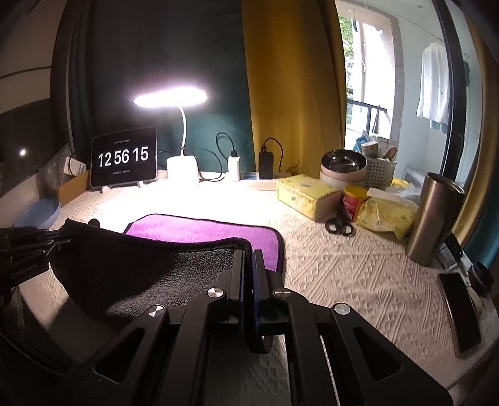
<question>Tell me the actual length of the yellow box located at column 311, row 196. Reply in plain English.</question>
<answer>The estimate for the length of the yellow box located at column 311, row 196 is 0.14m.</answer>
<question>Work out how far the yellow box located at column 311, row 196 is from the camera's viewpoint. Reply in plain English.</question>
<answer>The z-distance from the camera to the yellow box located at column 311, row 196 is 0.36m.</answer>
